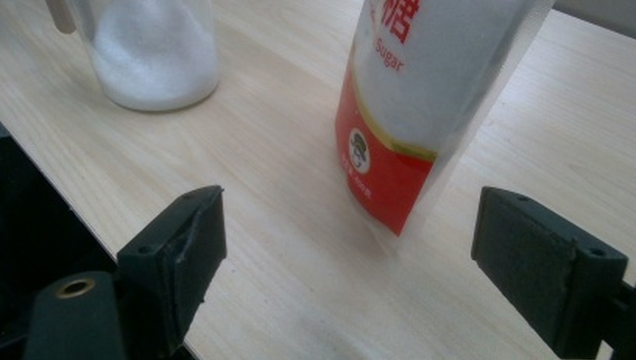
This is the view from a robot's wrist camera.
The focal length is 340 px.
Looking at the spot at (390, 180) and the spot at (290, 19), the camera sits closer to the spot at (390, 180).
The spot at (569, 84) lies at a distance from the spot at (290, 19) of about 27cm.
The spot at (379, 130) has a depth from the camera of 14cm.
